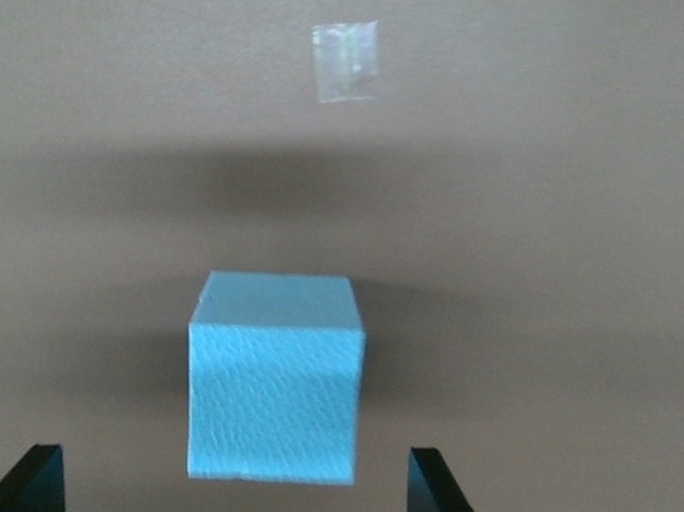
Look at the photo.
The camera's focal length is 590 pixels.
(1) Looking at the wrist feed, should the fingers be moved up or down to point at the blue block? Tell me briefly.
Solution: I'd say up.
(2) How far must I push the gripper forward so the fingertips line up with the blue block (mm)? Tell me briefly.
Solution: 48 mm more.
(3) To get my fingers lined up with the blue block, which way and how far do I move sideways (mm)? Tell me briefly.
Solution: Something like 10 mm right.
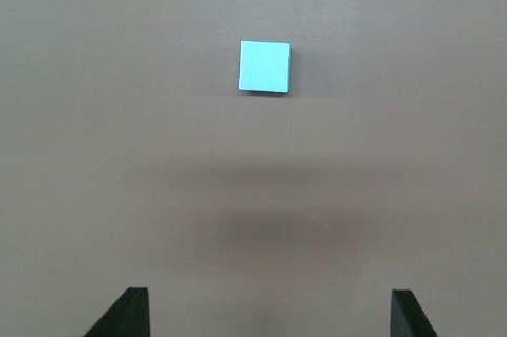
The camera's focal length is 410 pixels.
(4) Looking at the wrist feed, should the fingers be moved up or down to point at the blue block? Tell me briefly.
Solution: I'd say up.
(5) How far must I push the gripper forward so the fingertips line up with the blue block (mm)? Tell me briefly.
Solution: 365 mm more.
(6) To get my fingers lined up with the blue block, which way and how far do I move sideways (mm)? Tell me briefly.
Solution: Something like 31 mm left.
